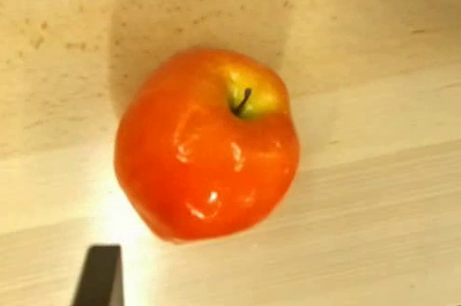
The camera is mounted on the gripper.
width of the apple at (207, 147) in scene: 7.1 centimetres
